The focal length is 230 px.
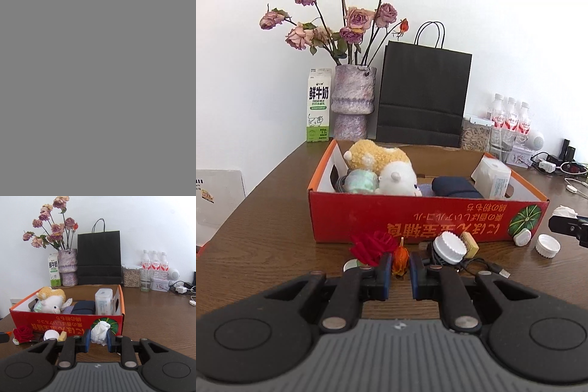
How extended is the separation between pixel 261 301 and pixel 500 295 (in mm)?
84

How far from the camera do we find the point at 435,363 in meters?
0.041

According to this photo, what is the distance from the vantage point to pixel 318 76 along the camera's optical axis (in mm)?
577

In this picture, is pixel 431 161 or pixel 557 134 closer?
pixel 431 161

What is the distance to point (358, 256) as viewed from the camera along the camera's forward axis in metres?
0.210

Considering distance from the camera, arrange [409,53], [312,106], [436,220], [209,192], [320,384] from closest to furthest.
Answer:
[320,384] < [436,220] < [409,53] < [312,106] < [209,192]

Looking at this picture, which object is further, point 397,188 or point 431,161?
point 431,161

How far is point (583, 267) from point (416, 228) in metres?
0.280

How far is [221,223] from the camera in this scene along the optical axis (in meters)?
0.902

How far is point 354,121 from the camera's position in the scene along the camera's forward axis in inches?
24.96

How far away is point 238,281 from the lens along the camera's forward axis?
187mm

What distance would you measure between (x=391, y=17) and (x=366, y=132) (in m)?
0.359

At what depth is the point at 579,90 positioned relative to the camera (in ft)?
2.136

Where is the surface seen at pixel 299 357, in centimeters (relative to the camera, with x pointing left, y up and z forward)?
(2.3, -3.9, 4.1)

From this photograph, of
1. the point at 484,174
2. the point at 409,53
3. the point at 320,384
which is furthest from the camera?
the point at 409,53

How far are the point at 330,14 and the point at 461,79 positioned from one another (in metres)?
0.488

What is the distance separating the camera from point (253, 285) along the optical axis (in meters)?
0.187

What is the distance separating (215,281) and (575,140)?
4.077 ft

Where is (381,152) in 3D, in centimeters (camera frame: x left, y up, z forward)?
(1.6, 6.6, 34.5)

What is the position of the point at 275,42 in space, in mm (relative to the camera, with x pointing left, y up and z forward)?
(417, 540, 577)

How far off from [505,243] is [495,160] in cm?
15.4

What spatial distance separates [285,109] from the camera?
0.696 metres

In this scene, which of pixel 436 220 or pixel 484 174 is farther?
pixel 484 174
